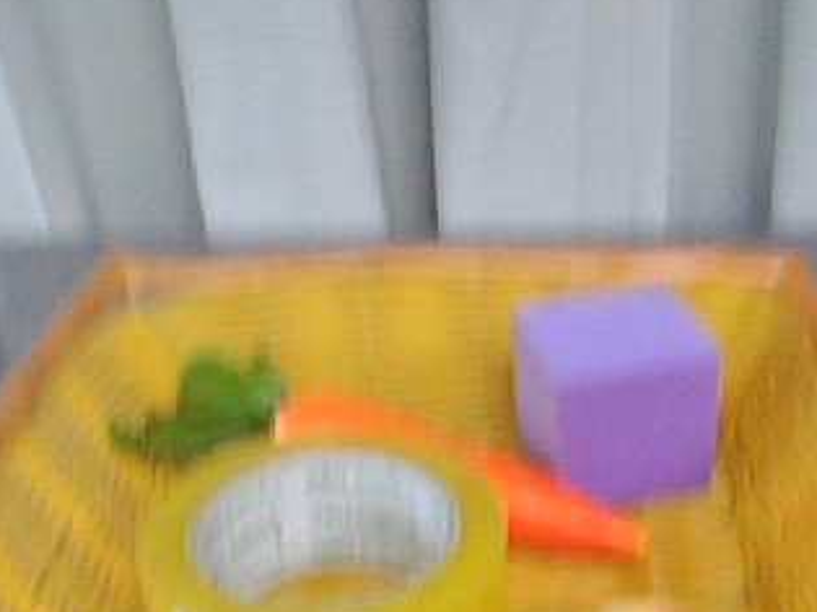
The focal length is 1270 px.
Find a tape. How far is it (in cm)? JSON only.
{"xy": [322, 579], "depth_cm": 43.4}
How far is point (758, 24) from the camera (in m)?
0.659
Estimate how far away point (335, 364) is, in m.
0.515
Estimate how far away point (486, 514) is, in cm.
38.9
